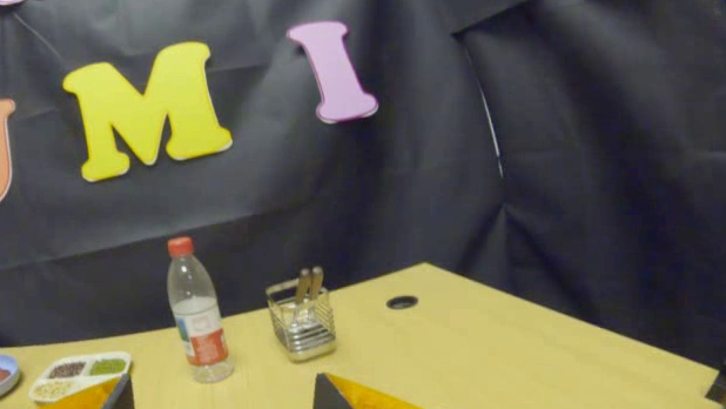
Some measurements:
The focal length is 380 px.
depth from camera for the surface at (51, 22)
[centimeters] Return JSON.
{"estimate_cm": 59.3}
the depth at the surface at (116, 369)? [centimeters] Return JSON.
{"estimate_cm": 43.2}
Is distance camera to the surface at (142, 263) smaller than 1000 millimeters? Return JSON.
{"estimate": true}
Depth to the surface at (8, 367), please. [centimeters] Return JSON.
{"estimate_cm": 37.0}
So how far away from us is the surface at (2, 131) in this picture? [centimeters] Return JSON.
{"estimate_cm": 55.8}
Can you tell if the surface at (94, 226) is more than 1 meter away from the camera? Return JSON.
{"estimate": false}
